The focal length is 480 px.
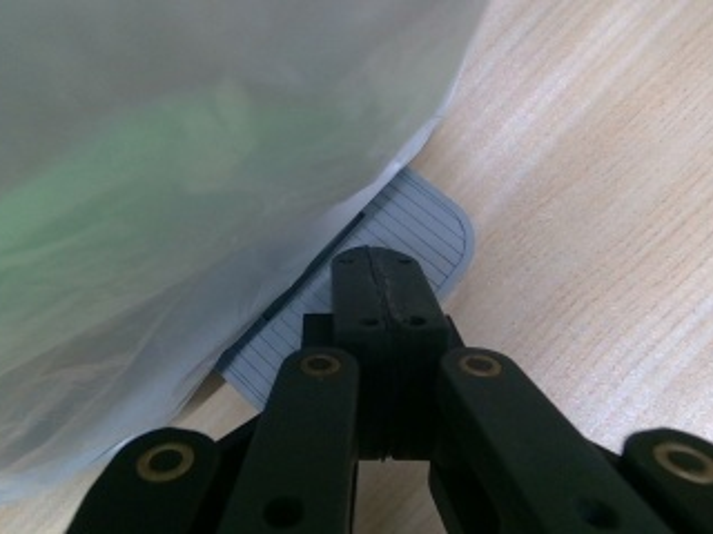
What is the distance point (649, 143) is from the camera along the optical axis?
13.1cm

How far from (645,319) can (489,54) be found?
0.089 meters

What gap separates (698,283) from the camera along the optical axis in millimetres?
116

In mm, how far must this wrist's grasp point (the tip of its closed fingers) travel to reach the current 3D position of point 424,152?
50

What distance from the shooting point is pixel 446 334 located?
0.074m

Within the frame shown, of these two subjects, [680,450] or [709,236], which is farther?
[709,236]

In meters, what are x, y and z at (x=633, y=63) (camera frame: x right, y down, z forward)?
(0.079, -0.058, 0.141)

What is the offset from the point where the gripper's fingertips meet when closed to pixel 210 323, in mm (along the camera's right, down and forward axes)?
(-34, 5, -16)

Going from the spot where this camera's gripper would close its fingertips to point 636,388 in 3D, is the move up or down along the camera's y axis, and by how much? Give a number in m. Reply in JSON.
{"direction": "down", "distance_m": 0.021}

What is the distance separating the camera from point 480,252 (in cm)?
12.6

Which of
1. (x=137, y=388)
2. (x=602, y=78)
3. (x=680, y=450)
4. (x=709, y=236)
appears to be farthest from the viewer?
(x=602, y=78)

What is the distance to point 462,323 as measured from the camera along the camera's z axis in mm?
120

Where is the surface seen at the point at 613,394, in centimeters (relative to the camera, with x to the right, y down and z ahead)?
(5.7, 2.8, 11.0)

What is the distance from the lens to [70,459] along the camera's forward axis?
0.317 feet

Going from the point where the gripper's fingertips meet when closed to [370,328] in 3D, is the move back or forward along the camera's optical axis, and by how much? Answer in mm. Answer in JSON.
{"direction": "back", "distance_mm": 39}

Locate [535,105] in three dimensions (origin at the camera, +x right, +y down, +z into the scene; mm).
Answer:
(51, -46, 141)

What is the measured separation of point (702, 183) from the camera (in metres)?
0.125

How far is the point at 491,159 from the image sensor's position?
0.447 ft

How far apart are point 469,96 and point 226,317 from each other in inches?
3.84

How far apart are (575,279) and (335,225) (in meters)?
0.061

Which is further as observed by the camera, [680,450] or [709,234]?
[709,234]

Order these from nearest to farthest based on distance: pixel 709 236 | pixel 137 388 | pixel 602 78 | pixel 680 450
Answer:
pixel 680 450 → pixel 137 388 → pixel 709 236 → pixel 602 78

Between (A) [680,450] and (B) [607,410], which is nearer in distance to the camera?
(A) [680,450]

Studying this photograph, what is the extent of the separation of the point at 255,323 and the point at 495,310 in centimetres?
5.8

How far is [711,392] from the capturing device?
10.8 cm

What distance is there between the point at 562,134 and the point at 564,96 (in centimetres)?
1.3

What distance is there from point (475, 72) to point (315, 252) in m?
0.083
